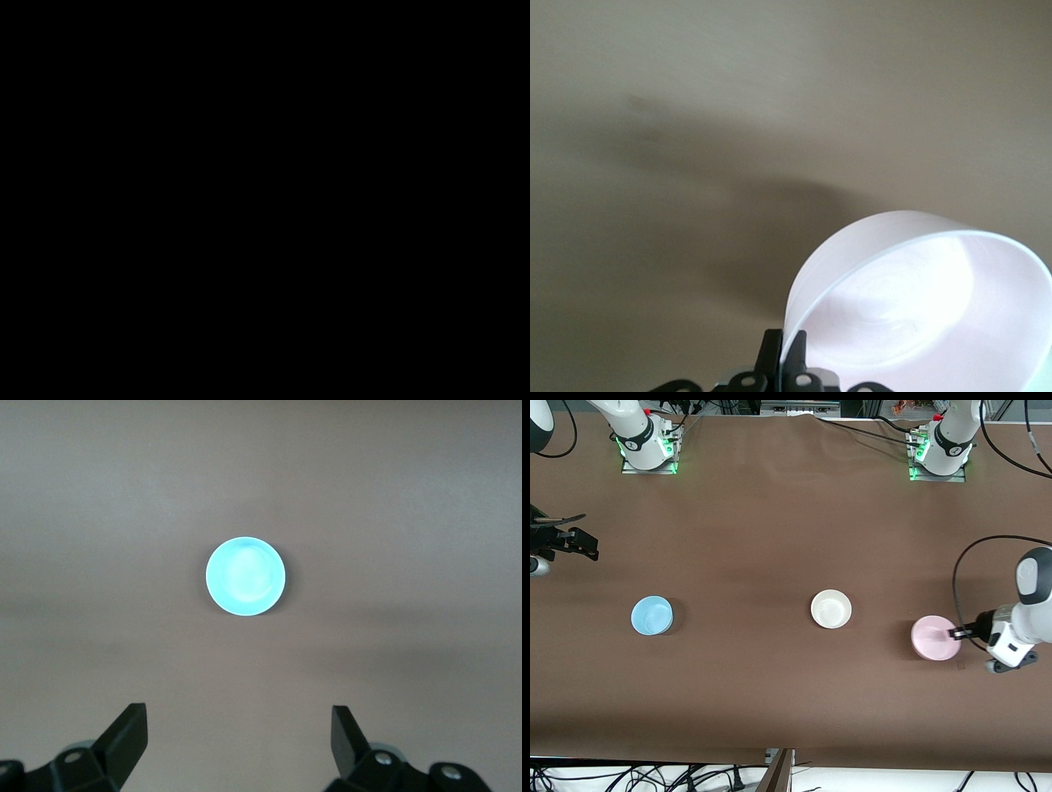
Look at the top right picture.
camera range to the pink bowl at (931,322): 185 mm
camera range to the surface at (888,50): 276 mm
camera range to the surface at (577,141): 255 mm
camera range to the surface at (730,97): 265 mm
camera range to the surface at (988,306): 165 mm
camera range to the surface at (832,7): 262 mm
